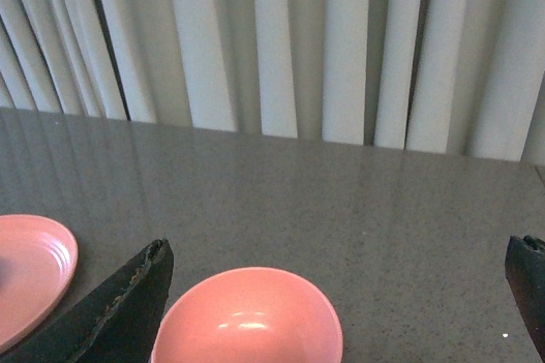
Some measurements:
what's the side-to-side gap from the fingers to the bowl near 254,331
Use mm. 42 mm left, more or less.
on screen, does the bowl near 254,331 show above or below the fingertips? The bowl near 254,331 appears below the fingertips in the frame.
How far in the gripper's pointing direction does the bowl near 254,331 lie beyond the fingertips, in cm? Something like 16.0 cm.
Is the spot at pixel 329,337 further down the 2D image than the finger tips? Yes.
